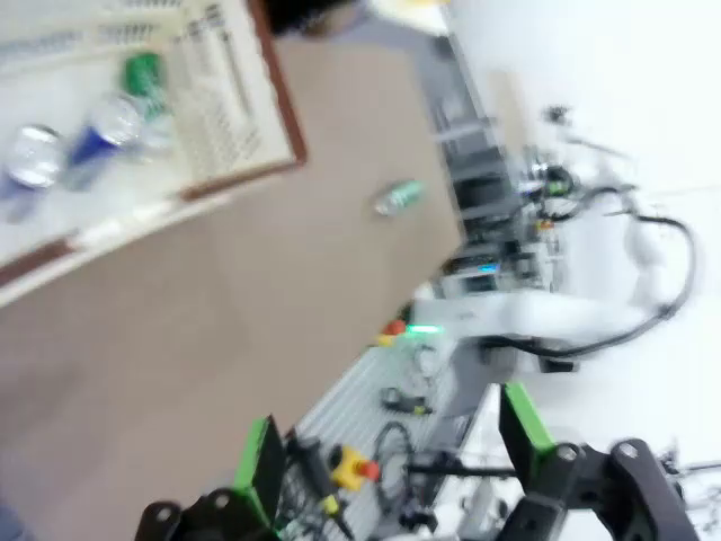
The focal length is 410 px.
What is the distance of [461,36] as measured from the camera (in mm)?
4047

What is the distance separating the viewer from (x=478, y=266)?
10.197 feet

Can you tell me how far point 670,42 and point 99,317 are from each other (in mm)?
4659

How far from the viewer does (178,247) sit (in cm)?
47.5

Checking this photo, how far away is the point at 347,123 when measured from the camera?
788 millimetres

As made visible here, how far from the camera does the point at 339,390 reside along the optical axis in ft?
2.939

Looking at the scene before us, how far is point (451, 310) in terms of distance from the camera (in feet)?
3.601

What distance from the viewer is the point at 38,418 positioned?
30.2 cm

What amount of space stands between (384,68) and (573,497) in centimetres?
103.3

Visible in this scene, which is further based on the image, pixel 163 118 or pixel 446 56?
pixel 446 56

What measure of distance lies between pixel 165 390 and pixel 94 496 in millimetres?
159

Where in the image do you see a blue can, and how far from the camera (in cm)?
(96, 142), 28.1 cm

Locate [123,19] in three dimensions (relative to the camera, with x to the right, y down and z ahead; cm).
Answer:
(-26.4, -28.4, 32.9)

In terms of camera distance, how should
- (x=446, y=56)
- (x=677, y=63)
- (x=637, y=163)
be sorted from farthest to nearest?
(x=446, y=56) > (x=637, y=163) > (x=677, y=63)

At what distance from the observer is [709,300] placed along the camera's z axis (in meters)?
3.198

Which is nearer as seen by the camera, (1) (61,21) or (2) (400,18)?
(1) (61,21)

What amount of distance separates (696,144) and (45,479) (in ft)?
15.800

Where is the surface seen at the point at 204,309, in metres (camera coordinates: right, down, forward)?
(-0.202, 0.041, 0.497)
